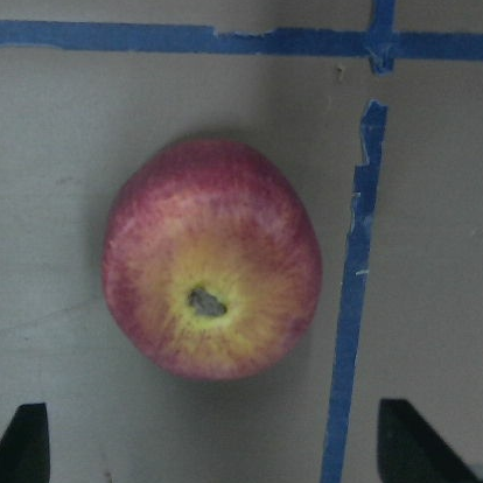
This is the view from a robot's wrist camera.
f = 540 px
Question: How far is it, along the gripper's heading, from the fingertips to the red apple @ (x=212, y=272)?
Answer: 0.6 centimeters

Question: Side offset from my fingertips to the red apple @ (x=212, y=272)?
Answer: right: 0.1 centimeters

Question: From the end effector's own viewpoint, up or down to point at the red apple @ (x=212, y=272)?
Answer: up

